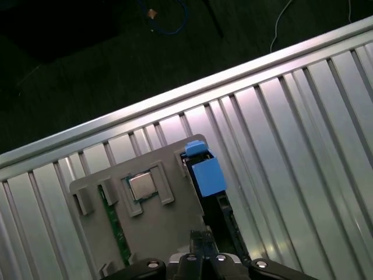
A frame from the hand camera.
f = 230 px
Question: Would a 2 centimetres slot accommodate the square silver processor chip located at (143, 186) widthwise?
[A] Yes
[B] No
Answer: [B] No

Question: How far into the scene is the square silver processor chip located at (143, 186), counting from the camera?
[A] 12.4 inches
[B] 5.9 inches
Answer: [A] 12.4 inches

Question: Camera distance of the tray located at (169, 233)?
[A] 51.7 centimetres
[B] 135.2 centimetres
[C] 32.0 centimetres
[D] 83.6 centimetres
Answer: [C] 32.0 centimetres

